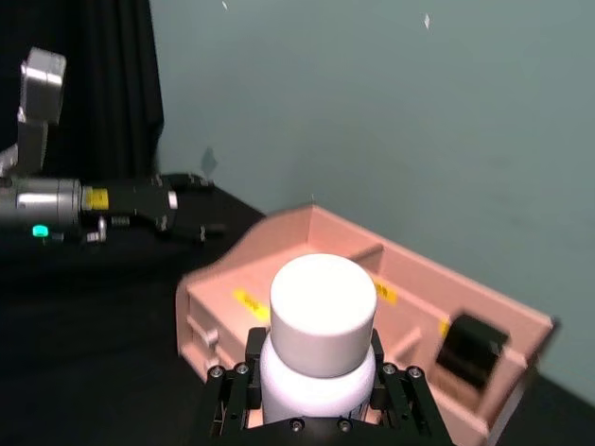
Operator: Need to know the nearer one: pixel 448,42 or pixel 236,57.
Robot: Pixel 448,42.
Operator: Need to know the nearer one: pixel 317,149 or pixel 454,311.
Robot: Pixel 454,311.
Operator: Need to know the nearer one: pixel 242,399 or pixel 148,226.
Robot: Pixel 242,399.
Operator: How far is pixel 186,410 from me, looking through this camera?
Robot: Approx. 13.1 inches.
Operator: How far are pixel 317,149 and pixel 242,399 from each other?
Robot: Approx. 21.6 inches.
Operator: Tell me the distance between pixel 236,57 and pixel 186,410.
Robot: Approx. 25.0 inches.
